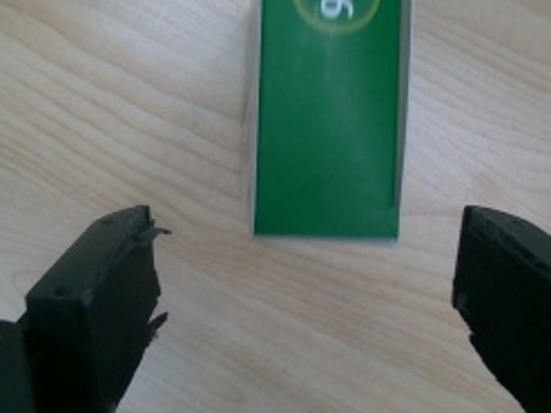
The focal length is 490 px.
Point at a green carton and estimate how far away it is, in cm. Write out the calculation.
Pixel: (331, 88)
Edges: (251, 87), (407, 93)
Apparent size = sqrt((407 - 251)^2 + (93 - 87)^2) = 156 px
True size ≈ 2.9 cm
Distance from the camera = focal length * true size / apparent size = 490 * 2.9 / 156 = 9.1 cm
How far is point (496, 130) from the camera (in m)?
0.232
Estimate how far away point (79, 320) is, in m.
0.069
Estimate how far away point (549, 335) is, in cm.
7.2
